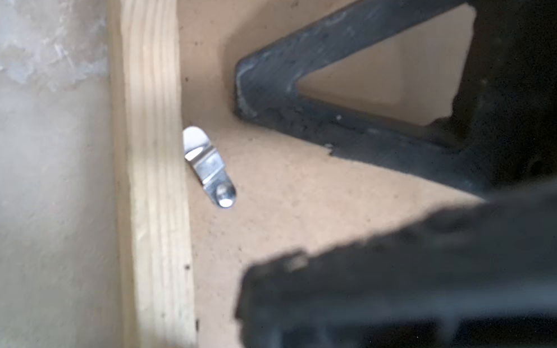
dist the point at column 195, row 209 to the point at column 360, row 16?
a) 0.063 m
b) 0.095 m
c) 0.042 m
d) 0.143 m
a
What is the depth value of the point at column 195, row 209?
a) 0.071 m
b) 0.107 m
b
camera to the point at column 134, row 81 distance pls
a) 0.338 m
b) 0.087 m
c) 0.171 m
d) 0.044 m
b
If I'm looking through this camera, how far away is the point at column 225, row 342?
a) 0.110 m
b) 0.161 m
a
What's the camera's distance to the point at column 360, row 16?
a) 0.104 m
b) 0.060 m
a
Depth estimate for the point at column 76, row 140, please.
a) 0.020 m
b) 0.034 m
c) 0.056 m
d) 0.092 m
d
Would you say the point at column 381, row 5 sits under 0.2 m away from the camera?
a) No
b) Yes
b
In this picture, how far from the camera is the point at column 333, row 40?
a) 0.202 m
b) 0.105 m
c) 0.741 m
d) 0.387 m
b
